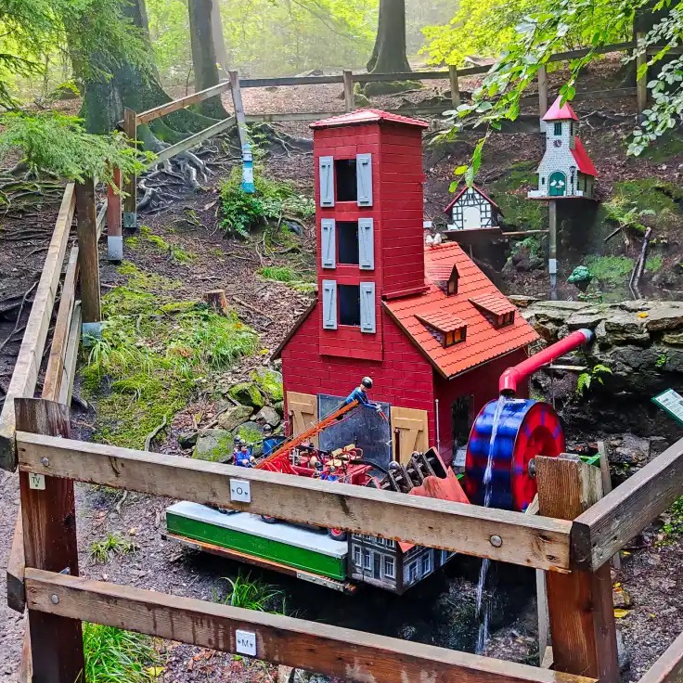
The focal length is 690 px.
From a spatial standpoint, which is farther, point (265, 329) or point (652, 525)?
point (265, 329)

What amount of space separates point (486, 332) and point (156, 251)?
6.24 m

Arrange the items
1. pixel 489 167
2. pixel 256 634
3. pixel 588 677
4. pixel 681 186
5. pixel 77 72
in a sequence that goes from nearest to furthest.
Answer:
pixel 588 677 → pixel 256 634 → pixel 77 72 → pixel 681 186 → pixel 489 167

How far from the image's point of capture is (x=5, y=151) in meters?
6.37

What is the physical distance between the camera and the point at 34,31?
268 inches

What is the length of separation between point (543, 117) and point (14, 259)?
30.8ft

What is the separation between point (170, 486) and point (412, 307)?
3.94m

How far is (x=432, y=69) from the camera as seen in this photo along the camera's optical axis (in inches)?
914

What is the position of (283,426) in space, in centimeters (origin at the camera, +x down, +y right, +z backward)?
(93, -64, -756)

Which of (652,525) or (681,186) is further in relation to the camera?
(681,186)

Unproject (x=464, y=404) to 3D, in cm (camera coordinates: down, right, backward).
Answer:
(62, 122, -678)

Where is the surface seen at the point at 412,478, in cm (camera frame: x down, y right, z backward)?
(109, 57, -549)

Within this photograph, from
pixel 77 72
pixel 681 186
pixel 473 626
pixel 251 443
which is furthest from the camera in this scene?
pixel 681 186

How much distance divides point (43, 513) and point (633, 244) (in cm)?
1143

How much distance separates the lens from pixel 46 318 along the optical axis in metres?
5.38

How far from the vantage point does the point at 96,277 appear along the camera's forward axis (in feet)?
25.8

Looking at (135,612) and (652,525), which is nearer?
(135,612)

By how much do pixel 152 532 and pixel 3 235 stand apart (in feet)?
17.2

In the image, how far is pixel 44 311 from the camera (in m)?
5.35

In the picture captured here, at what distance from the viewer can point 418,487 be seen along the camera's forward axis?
532 cm

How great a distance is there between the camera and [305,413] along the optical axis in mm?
6774

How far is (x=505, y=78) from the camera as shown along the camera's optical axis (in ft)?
13.0

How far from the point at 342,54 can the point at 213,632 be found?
1243 inches
